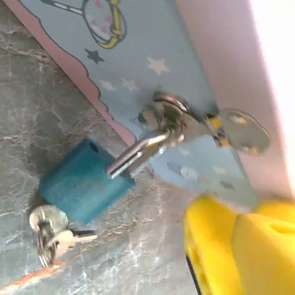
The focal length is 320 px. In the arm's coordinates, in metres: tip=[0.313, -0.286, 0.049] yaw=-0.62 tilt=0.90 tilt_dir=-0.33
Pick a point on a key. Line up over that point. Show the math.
Key: pixel (60, 234)
Spot straight below the gripper: (58, 203)
Offset right in the picture: about 0.010 m
Offset up in the picture: about -0.022 m
Picture right, in the arm's axes = (cos(yaw), sin(yaw)) = (cos(-0.62), sin(-0.62)) = (0.814, -0.581)
Picture up, in the arm's axes = (-sin(yaw), cos(yaw)) = (0.581, 0.814)
Move = offset right * picture right + offset up * picture up = 0.010 * (0.814, -0.581) + (-0.022) * (0.581, 0.814) = (-0.005, -0.024) m
Goal = tip + move = (0.313, -0.286) + (-0.005, -0.024) = (0.308, -0.310) m
Distance to move = sqrt((-0.005)^2 + (-0.024)^2) = 0.025 m
Already lined up (within 0.02 m)? 0.025 >= 0.02, so no
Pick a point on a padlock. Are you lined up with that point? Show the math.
Padlock: pixel (87, 189)
Spot straight below the gripper: (58, 203)
Offset right in the picture: about 0.008 m
Offset up in the picture: about 0.004 m
Picture right, in the arm's axes = (cos(yaw), sin(yaw)) = (cos(-0.62), sin(-0.62)) = (0.814, -0.581)
Picture up, in the arm's axes = (-sin(yaw), cos(yaw)) = (0.581, 0.814)
Move = offset right * picture right + offset up * picture up = 0.008 * (0.814, -0.581) + 0.004 * (0.581, 0.814) = (0.009, -0.001) m
Goal = tip + move = (0.313, -0.286) + (0.009, -0.001) = (0.322, -0.287) m
Distance to move = sqrt(0.009^2 + (-0.001)^2) = 0.009 m
Lined up (within 0.02 m)? 0.009 < 0.02, so yes
